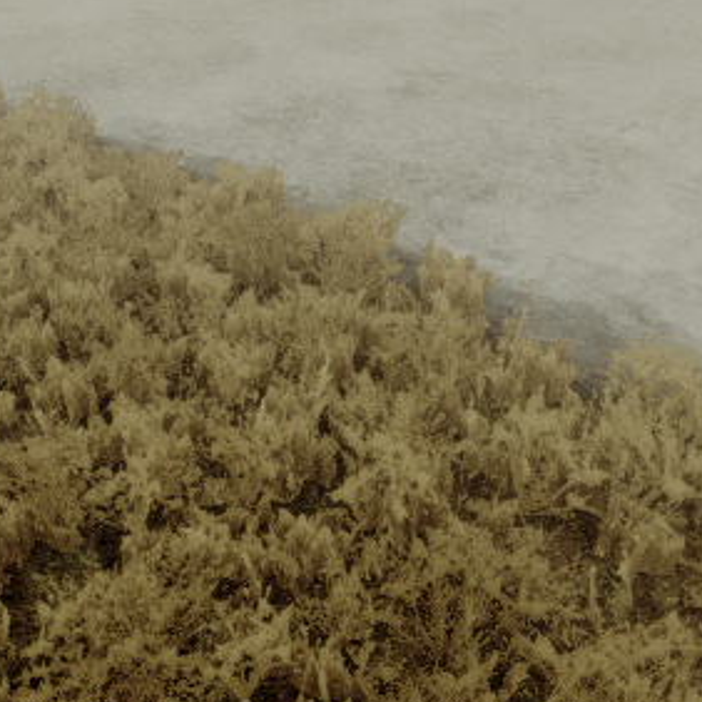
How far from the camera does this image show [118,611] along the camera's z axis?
10.8ft

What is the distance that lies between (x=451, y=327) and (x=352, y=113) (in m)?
5.06

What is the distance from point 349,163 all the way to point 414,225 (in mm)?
1364

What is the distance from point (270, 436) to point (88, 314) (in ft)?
5.38

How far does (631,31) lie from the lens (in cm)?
1207

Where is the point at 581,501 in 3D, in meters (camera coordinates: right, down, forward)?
(1.10, 0.72, 4.39)

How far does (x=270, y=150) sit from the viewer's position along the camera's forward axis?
8338 mm

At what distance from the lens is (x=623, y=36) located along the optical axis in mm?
11880

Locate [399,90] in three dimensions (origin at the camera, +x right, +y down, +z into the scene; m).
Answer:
(0.56, -3.26, 9.87)

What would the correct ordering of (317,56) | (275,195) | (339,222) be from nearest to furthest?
(339,222)
(275,195)
(317,56)

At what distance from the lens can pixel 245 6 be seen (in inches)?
510

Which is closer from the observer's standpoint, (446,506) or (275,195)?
(446,506)

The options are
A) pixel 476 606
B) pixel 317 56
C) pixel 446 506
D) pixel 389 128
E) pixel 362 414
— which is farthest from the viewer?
pixel 317 56

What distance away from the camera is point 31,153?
737cm

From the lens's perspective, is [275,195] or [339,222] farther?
[275,195]

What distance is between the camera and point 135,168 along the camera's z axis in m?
6.40

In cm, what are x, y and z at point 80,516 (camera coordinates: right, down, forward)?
(-131, 79, 376)

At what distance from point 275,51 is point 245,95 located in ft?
6.01

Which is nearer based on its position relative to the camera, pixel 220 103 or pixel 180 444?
pixel 180 444

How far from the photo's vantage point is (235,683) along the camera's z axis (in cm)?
346

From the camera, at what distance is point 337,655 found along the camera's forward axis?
356cm

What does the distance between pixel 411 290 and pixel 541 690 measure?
310 centimetres

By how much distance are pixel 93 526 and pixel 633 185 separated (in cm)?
617
